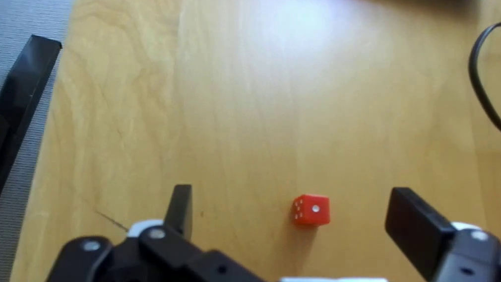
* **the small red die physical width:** 0.8 inches.
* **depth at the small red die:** 7.7 inches.
